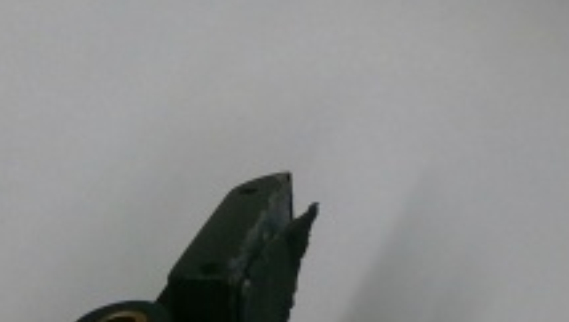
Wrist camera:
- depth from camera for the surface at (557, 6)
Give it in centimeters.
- 25.5 centimeters.
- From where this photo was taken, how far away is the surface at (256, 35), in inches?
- 9.5 inches.
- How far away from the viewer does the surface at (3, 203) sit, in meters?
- 0.200 meters.
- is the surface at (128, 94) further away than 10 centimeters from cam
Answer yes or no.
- Yes.
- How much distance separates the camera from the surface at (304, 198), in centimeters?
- 19.9 centimeters.
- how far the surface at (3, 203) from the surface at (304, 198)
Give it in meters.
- 0.094 meters.
